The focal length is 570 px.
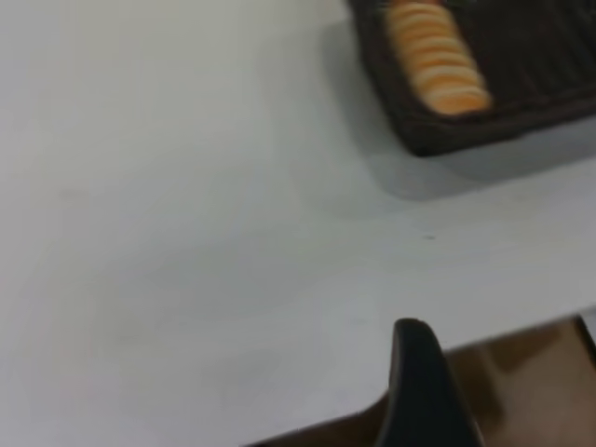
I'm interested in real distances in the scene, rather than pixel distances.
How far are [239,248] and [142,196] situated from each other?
0.093 meters

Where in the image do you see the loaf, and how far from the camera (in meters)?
(438, 56), 0.458 meters

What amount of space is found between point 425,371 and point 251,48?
48.4 cm

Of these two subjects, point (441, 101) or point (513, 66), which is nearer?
point (441, 101)

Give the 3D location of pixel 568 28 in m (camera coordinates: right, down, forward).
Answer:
(0.251, -0.193, 0.549)

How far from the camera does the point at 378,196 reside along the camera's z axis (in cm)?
48.0

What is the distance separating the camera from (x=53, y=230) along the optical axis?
45.7cm

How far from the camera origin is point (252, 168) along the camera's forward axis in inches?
19.18

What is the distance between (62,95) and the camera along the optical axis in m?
0.509

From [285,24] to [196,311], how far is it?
0.293 metres

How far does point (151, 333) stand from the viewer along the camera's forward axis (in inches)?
16.77

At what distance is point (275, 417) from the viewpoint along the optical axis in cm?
40.5

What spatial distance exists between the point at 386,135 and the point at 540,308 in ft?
0.630

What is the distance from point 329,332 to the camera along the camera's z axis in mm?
431

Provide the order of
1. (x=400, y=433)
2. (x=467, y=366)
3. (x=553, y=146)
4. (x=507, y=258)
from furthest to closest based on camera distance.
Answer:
(x=553, y=146) → (x=507, y=258) → (x=467, y=366) → (x=400, y=433)

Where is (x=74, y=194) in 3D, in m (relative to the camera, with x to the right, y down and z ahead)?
(-0.189, -0.030, 0.471)

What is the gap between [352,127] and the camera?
0.508m

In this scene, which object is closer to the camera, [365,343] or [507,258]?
[365,343]
